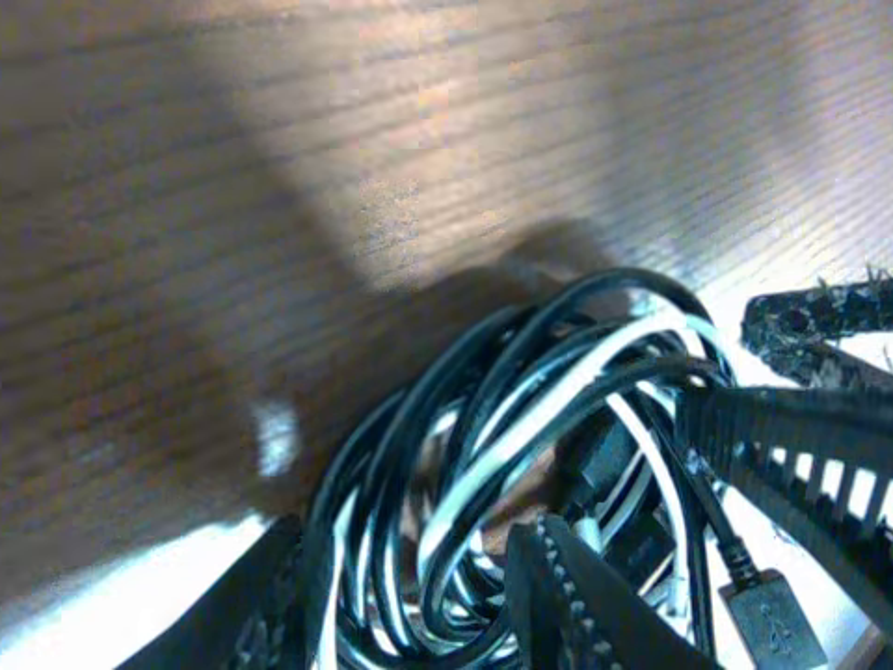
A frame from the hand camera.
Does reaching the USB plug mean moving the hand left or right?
right
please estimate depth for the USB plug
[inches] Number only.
4.9
